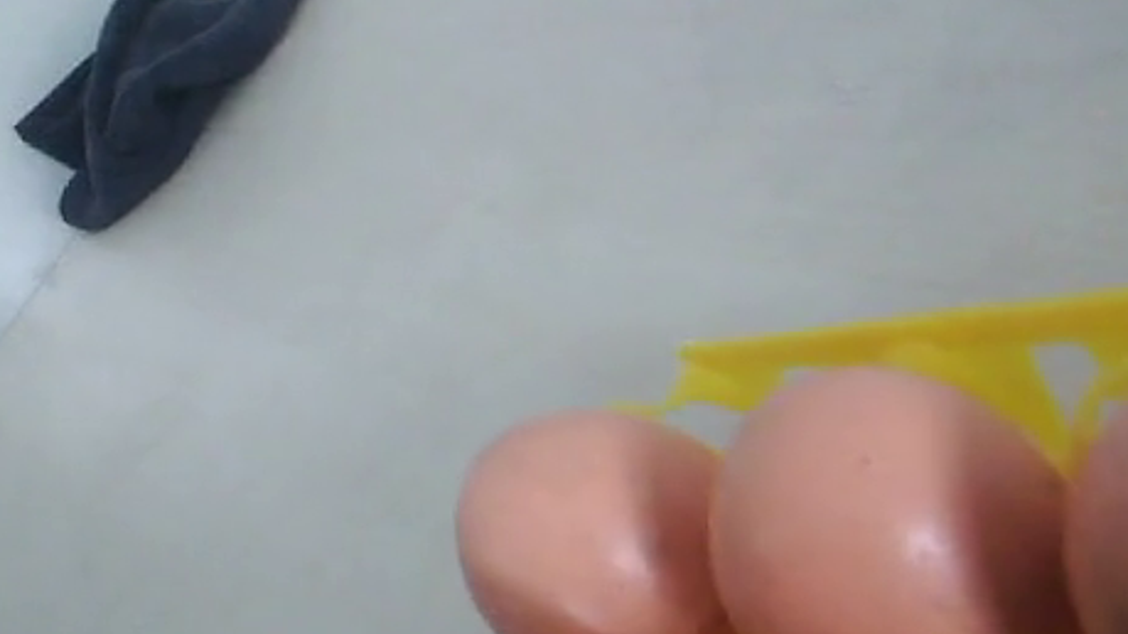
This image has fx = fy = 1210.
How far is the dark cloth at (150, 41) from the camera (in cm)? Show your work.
Physical size ≈ 7.9 cm
Edges: (112, 10), (221, 97)
Size in the image = √((221 − 112)² + (97 − 10)²) = 139 px
Distance from the camera = focal length × physical size / size in the image = 1210 × 7.9 / 139 = 68.8 cm
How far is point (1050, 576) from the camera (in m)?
0.134
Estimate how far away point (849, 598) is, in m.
0.132
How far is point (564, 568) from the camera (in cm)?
16.6
